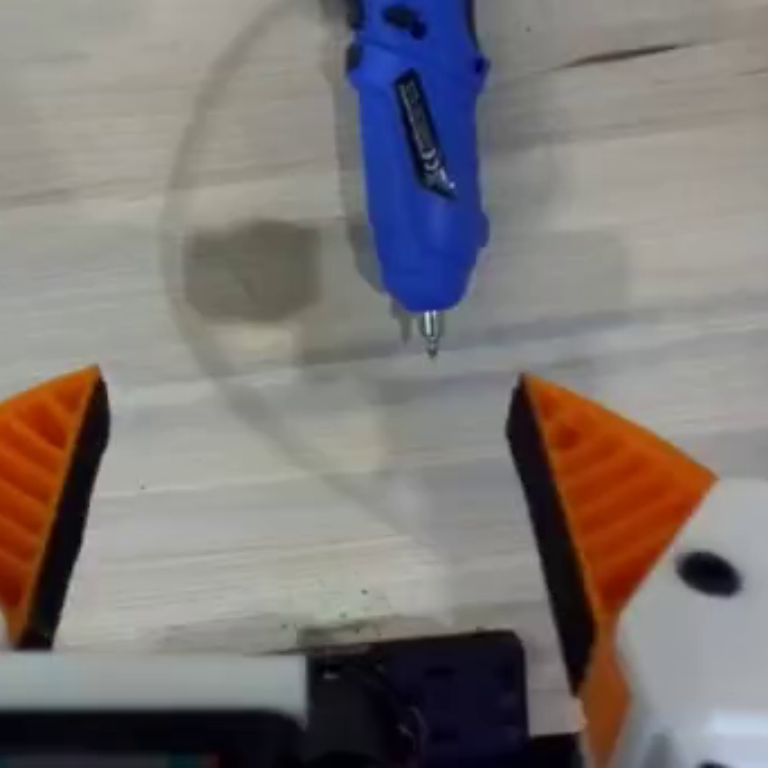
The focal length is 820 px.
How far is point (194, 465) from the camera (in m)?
0.40
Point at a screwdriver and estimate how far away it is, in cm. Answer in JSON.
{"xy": [416, 57], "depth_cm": 30.9}
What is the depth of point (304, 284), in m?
0.38
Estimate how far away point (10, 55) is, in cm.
34.8
